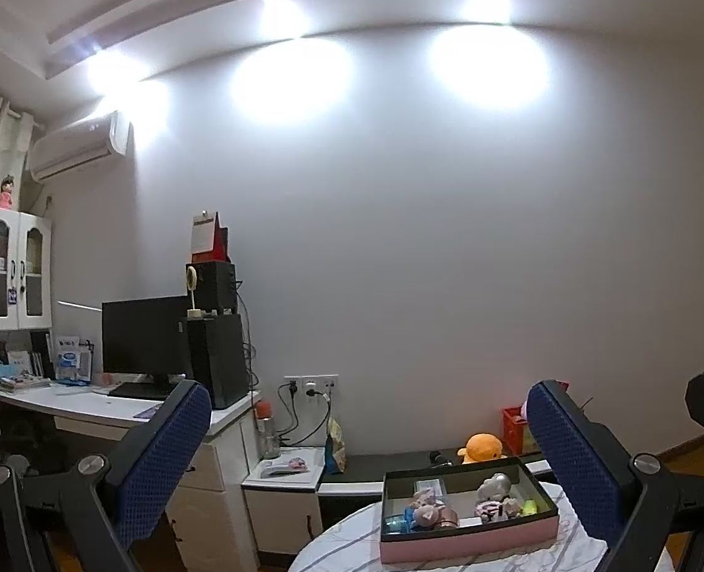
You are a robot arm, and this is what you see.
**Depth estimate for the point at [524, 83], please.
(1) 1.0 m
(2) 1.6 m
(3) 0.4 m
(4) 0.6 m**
(2) 1.6 m

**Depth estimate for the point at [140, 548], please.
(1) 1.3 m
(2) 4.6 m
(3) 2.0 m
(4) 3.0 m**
(1) 1.3 m

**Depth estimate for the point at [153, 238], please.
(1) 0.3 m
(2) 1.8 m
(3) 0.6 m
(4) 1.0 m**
(2) 1.8 m

